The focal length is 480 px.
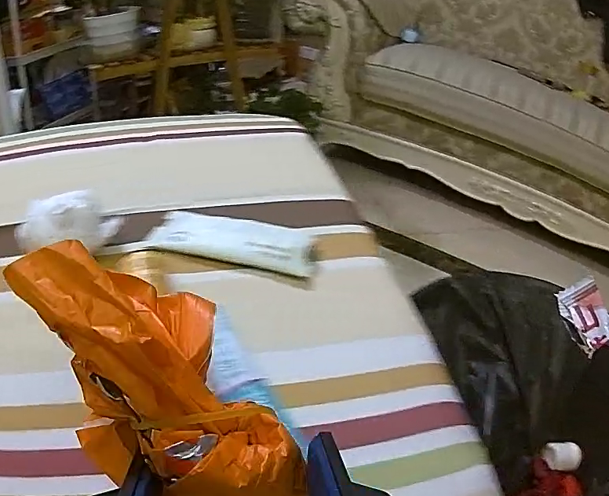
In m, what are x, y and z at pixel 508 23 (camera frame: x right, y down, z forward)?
(0.874, -0.970, 1.752)

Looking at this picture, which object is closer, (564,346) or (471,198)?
(564,346)

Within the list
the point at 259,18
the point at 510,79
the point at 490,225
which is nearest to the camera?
the point at 259,18

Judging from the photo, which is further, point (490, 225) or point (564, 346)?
point (490, 225)

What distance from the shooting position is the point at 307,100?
5.084ft

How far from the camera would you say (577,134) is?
1.29m

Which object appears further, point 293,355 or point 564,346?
point 564,346

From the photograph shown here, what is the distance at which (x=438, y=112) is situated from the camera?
1.48 meters

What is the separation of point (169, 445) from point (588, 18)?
219.1 cm

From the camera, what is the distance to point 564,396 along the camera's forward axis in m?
0.37

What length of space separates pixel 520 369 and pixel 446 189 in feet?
4.80

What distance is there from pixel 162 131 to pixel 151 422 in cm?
33.9

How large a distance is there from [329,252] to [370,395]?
0.314 ft

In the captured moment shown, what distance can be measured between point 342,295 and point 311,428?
0.260 ft

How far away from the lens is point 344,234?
279 millimetres

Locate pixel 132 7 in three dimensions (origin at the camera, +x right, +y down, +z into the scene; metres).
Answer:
(-0.430, -0.671, 1.132)

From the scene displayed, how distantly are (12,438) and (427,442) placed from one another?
0.16m

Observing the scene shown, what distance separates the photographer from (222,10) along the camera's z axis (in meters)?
1.18

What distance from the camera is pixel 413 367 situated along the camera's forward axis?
199mm

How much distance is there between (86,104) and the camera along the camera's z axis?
141.0 cm

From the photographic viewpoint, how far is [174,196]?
299 millimetres

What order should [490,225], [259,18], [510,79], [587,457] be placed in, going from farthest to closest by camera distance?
[490,225]
[510,79]
[259,18]
[587,457]

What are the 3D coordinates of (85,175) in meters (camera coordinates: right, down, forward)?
(-0.155, -0.057, 0.320)
